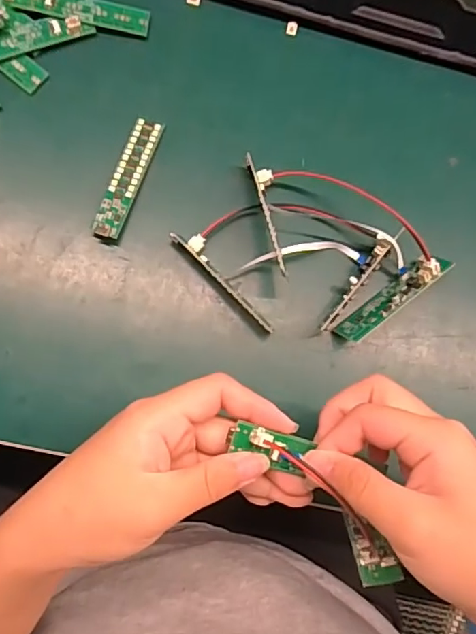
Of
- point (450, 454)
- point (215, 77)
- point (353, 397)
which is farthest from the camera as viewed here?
point (215, 77)

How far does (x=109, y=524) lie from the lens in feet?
0.698

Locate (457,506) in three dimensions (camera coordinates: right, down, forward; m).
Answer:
(0.087, 0.075, 0.209)

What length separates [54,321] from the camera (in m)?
0.317

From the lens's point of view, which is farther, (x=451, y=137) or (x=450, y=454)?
(x=451, y=137)

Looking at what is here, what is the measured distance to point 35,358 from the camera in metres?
0.312

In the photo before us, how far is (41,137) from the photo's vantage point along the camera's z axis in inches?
13.34

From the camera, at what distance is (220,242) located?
1.129 ft

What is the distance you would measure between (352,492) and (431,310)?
0.554ft

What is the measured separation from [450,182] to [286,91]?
0.412 feet

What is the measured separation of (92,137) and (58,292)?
0.102 meters

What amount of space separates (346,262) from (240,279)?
6.9 centimetres

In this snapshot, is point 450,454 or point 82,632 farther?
point 82,632

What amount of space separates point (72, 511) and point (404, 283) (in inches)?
9.34

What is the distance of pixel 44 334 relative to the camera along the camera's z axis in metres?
0.315

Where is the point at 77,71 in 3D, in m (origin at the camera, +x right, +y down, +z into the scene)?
(-0.102, -0.154, 0.347)

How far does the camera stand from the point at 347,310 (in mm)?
342

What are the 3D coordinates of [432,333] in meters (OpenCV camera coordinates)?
(0.126, 0.012, 0.349)

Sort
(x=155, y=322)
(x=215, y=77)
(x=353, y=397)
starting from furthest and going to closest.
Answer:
(x=215, y=77) > (x=155, y=322) > (x=353, y=397)

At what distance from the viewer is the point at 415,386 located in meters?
0.335

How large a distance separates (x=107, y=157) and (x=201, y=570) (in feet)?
0.872

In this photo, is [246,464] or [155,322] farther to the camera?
[155,322]

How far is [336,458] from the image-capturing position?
0.237 meters
